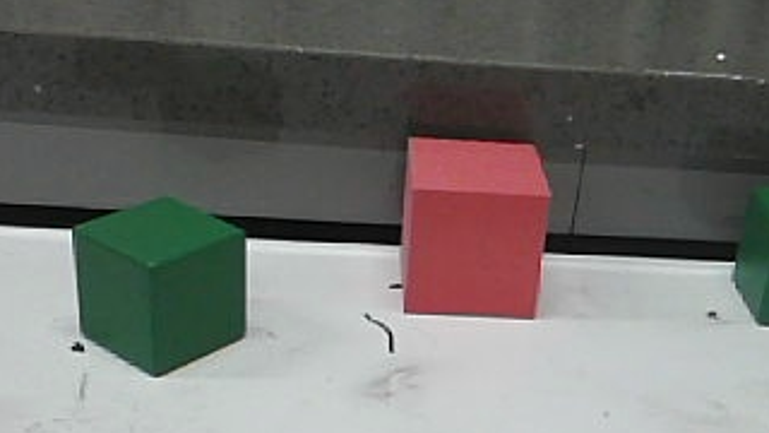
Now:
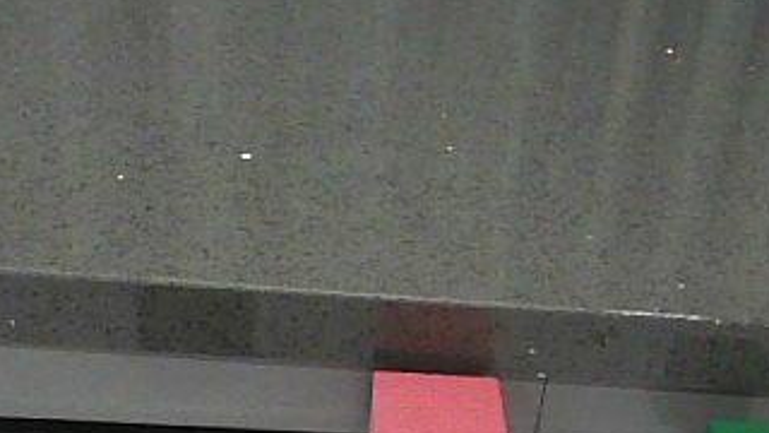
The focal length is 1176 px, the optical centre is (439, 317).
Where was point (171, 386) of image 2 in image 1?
[200, 164]
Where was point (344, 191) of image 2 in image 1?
out of view
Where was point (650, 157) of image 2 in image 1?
out of view
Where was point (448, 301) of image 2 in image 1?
[483, 62]
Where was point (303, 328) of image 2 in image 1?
[335, 95]
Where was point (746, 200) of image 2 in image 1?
out of view
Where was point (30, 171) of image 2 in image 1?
out of view
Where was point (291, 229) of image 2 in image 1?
[319, 13]
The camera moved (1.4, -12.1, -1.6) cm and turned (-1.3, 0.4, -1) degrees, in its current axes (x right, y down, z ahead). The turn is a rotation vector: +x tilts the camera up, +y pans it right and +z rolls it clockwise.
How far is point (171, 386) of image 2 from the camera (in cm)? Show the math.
Match in image 1: (200, 164)
Lens distortion: small
Without the rotation = (200, 164) rotated by (1.3, -0.4, 1) degrees = (194, 132)
Parallax in y = 132 − 386 = -254 px
Pixels from centre = 132 − 317 = -185 px
Depth = (focal length × move down − pixels from centre × move ahead) / parallax = (1176 × (-12.1) − (-185) × (-1.6)) / (-254) = (-14229.6 − 296) / (-254) = -14525.6 / (-254) = 57.2 cm
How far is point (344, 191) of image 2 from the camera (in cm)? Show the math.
Match in image 1: out of view, so can't triangulate
Depth by eye ≈ 64.5 cm
